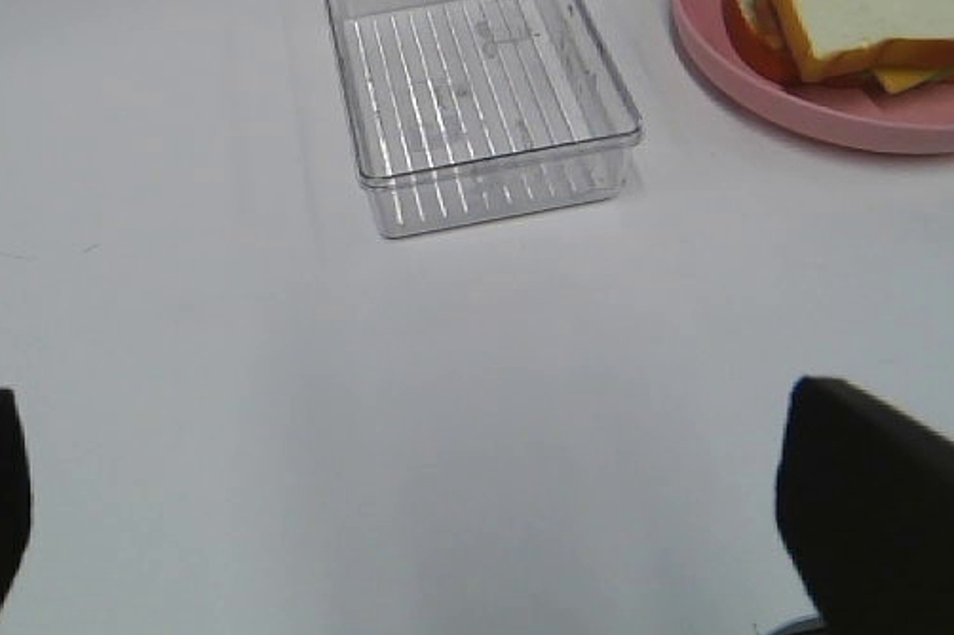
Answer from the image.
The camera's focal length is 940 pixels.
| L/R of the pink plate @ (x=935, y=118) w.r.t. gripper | Right. |
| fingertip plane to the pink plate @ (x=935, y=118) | 14 in. |
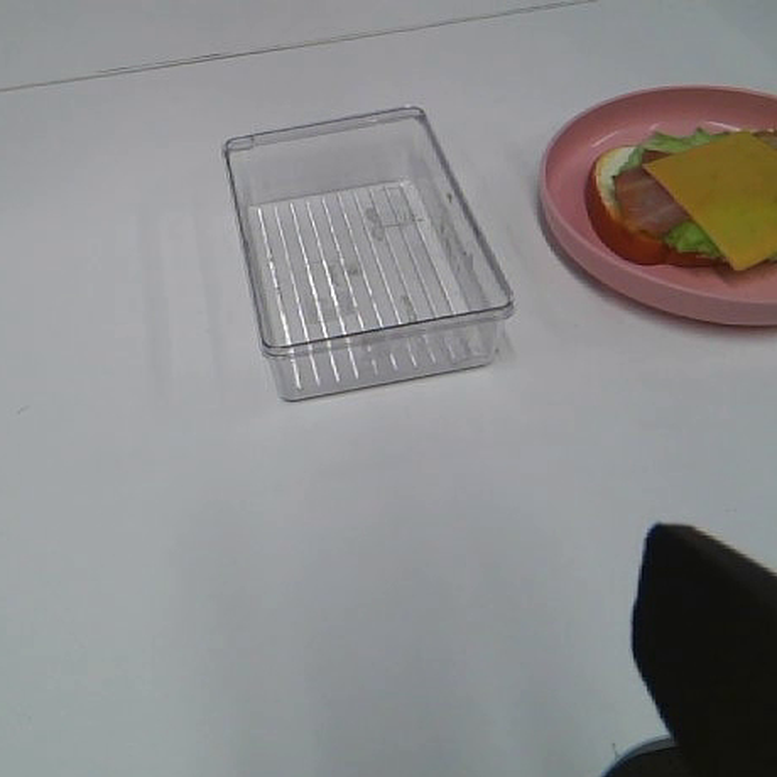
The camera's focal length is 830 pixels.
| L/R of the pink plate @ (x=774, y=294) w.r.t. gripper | Right. |
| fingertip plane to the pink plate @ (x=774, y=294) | 14 in. |
